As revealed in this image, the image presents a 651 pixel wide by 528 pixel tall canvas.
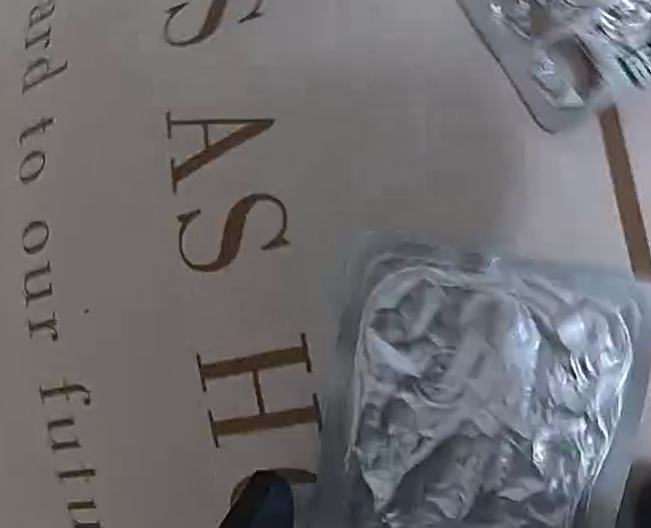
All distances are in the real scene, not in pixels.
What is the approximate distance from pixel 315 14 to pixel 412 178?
4.2 centimetres

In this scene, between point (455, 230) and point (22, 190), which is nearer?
point (455, 230)

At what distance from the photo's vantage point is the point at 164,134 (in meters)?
0.121

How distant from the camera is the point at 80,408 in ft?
0.413

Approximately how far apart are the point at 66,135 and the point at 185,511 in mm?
93

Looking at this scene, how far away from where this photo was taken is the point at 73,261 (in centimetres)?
12.8

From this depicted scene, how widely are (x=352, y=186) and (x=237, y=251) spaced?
26 mm

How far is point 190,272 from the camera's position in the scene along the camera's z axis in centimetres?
11.7

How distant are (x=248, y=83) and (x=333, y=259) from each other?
0.138 feet

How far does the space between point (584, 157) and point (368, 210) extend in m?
0.040

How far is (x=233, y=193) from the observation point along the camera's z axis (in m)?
0.115

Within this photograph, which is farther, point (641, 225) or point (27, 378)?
point (27, 378)

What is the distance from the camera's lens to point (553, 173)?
3.72 inches

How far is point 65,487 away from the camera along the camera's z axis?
12.9 centimetres

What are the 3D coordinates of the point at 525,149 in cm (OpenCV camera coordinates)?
(3.5, -2.1, 9.7)

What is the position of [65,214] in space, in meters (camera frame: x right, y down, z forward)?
(-0.064, -0.013, 0.129)

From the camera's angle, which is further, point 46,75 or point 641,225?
point 46,75

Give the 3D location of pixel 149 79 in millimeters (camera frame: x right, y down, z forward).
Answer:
(-42, -42, 123)

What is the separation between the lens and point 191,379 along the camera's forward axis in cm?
11.5

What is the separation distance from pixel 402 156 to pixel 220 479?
7.4cm

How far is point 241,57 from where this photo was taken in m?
0.116
